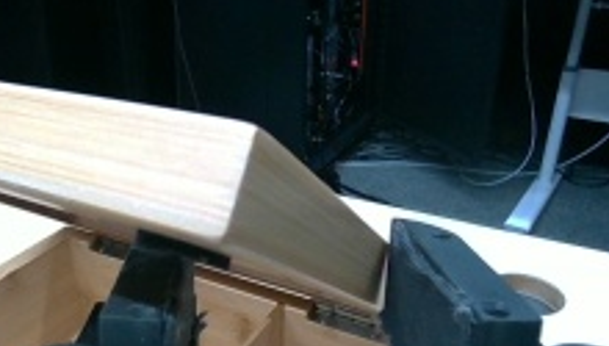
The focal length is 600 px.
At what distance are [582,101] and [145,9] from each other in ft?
4.50

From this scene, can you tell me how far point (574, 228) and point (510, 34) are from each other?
668mm

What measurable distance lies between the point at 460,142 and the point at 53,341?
2.04 m

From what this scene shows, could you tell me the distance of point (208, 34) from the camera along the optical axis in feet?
5.56

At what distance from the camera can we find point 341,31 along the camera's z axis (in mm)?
2186

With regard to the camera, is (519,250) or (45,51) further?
(45,51)

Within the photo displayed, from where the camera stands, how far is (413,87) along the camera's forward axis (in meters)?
2.30

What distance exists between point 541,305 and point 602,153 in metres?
2.10

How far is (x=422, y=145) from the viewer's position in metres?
2.36

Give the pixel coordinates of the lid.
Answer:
[70,159]

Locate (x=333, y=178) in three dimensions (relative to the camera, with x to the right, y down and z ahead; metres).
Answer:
(0.096, 0.022, 2.159)

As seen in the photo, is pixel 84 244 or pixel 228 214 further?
pixel 84 244

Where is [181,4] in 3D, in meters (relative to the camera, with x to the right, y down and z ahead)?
(-0.333, -0.450, 1.625)

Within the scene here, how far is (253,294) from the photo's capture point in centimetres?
28.6

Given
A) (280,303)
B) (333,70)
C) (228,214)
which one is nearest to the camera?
(228,214)

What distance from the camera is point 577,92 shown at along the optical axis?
2.01 meters

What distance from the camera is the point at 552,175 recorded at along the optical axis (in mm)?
2030

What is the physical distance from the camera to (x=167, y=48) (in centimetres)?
171.2
